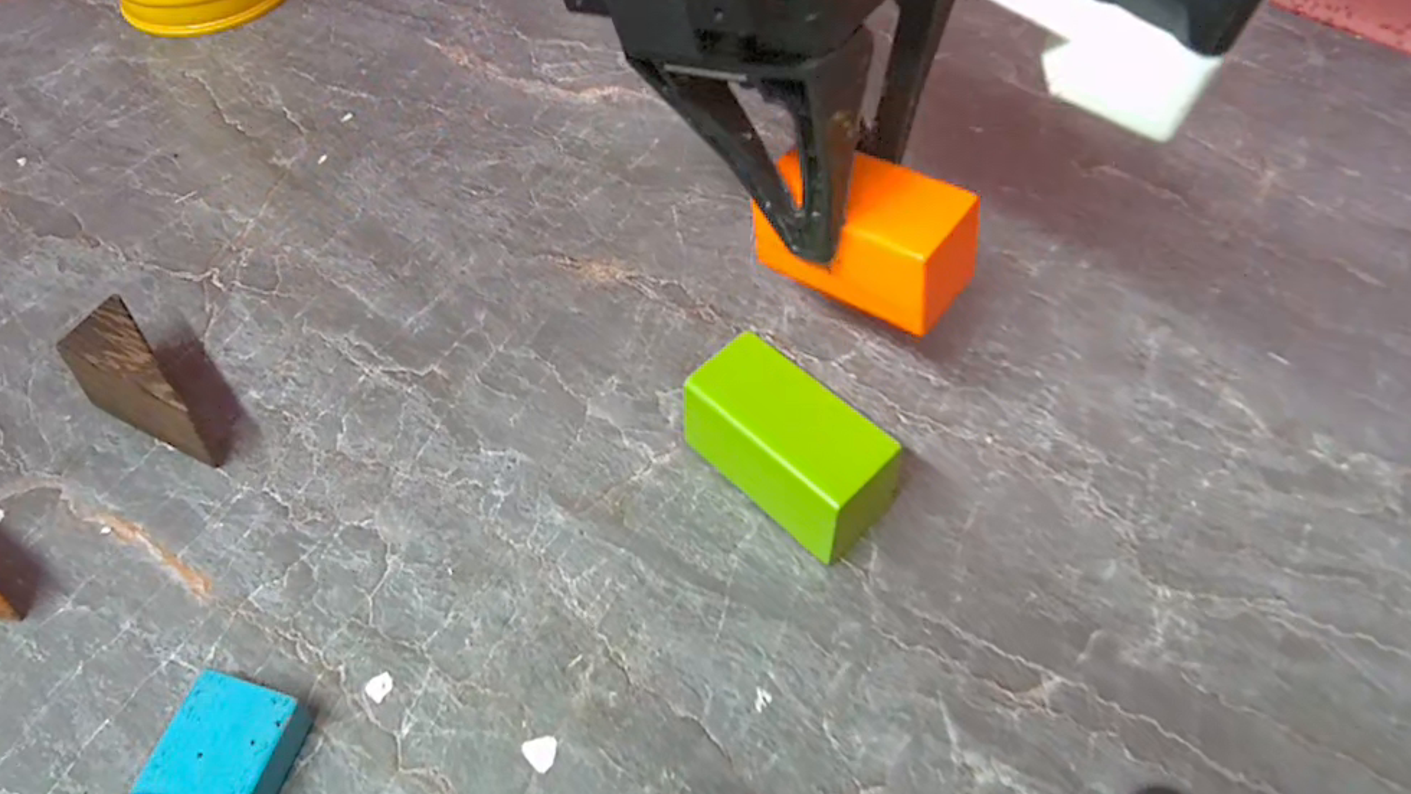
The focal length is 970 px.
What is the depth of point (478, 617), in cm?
27.7
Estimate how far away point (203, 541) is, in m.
0.298
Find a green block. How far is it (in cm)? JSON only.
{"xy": [785, 440], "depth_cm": 27.7}
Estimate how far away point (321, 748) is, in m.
0.255
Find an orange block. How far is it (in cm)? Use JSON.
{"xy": [910, 241], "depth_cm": 26.5}
